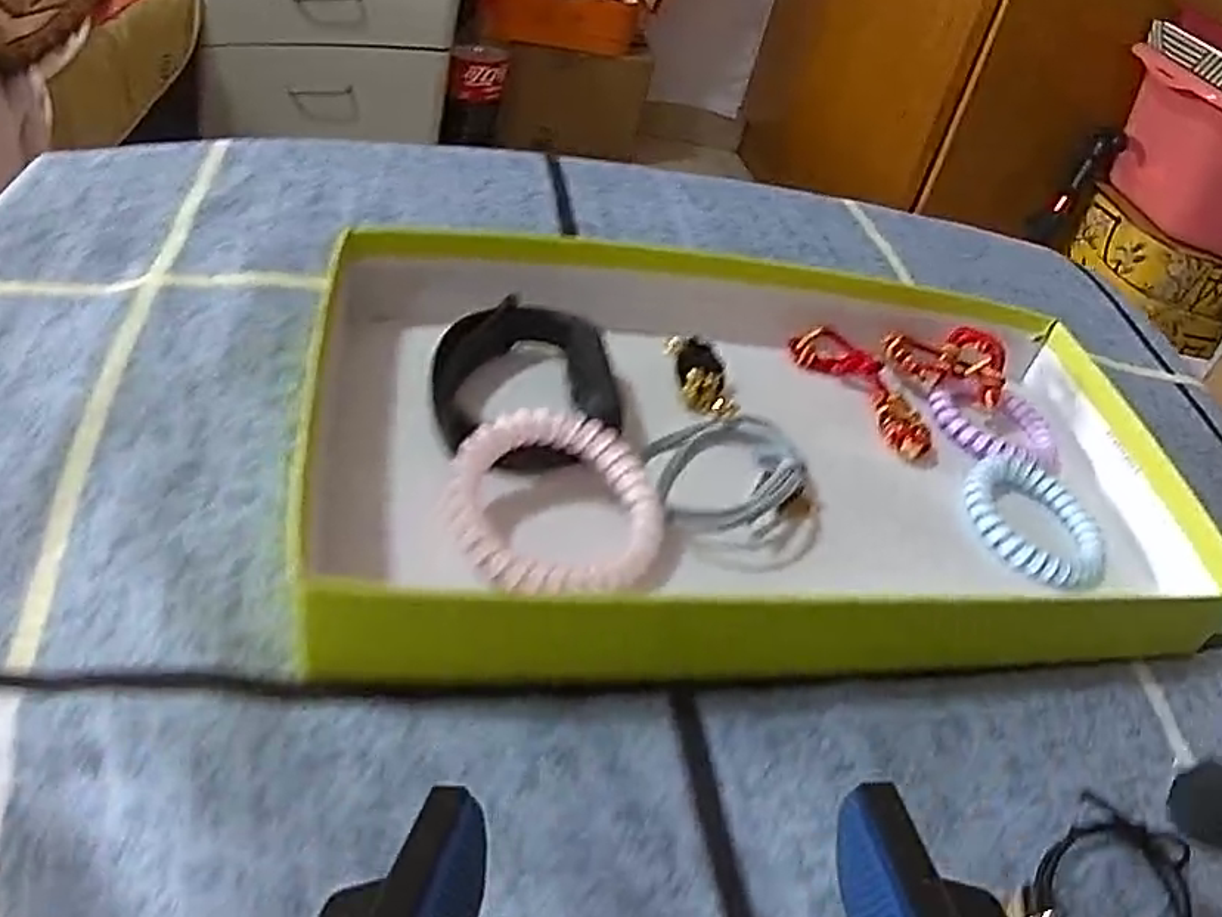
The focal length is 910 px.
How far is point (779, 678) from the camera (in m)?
0.221
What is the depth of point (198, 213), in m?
0.306
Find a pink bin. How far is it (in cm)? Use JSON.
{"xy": [1215, 173], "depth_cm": 86.7}
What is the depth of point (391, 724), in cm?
18.8
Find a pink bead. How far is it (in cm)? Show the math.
Position in the image: (567, 433)
Opposite edges: (443, 502), (660, 502)
Size in pixels = 660 − 443 = 217 px
Real size ≈ 5.5 cm
Depth = focal length × real size ÷ size in pixels = 910 × 5.5 ÷ 217 = 23.1 cm
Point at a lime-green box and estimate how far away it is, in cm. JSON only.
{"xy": [371, 619], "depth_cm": 17.6}
